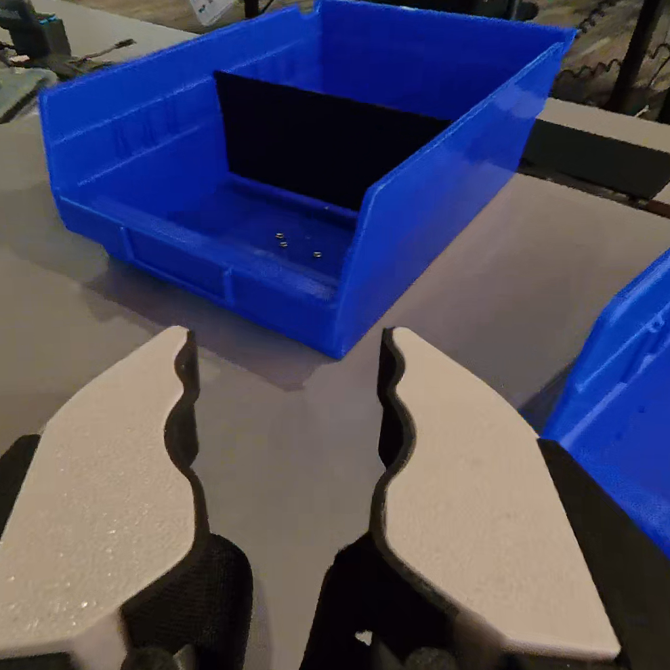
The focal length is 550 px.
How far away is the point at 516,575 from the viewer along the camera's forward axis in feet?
0.23

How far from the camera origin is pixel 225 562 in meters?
0.20

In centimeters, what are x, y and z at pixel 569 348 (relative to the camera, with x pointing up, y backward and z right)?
(-0.9, -30.6, 12.4)

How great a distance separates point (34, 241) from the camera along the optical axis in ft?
1.22

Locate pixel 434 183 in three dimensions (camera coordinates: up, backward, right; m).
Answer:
(0.072, -0.279, 0.047)

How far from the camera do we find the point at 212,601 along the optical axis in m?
0.19

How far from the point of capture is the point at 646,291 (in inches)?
6.94

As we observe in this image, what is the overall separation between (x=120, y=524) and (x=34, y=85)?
733 millimetres

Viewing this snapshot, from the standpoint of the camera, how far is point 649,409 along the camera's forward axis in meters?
0.27

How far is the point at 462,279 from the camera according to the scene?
352mm

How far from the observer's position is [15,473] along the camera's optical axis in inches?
3.11

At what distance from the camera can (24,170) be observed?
456mm

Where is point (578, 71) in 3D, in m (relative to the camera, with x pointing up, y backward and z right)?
(1.283, -2.908, 1.178)
